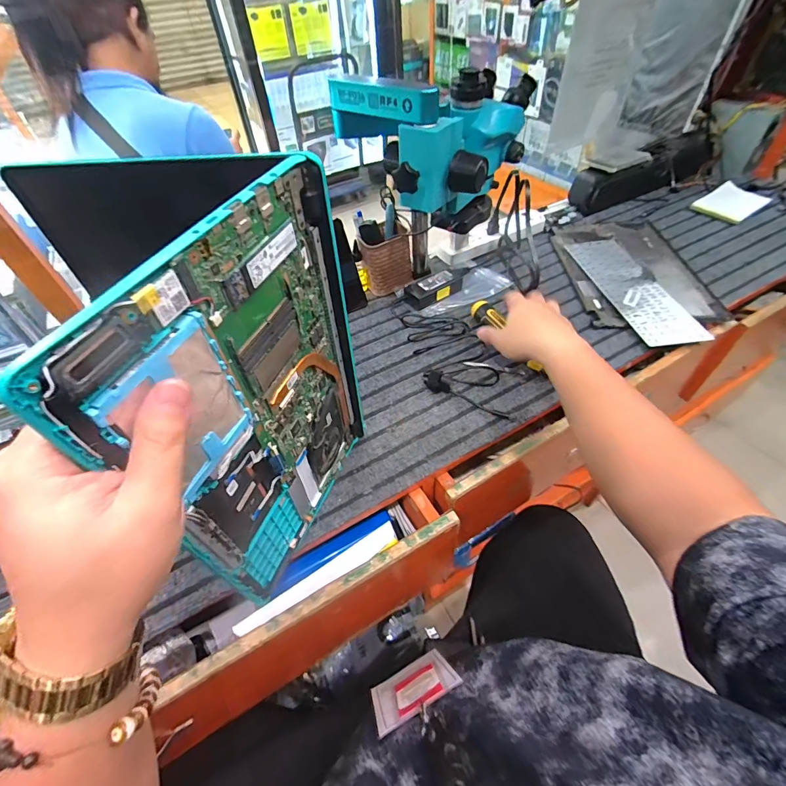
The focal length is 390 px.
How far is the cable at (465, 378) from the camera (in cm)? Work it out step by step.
Edges: (423, 382), (513, 417)
Real size ≈ 14.4 cm
Size in pixels = √((513 − 423)² + (417 − 382)²) = 97 px
Distance from the camera = focal length × real size ÷ size in pixels = 390 × 14.4 ÷ 97 = 57.9 cm
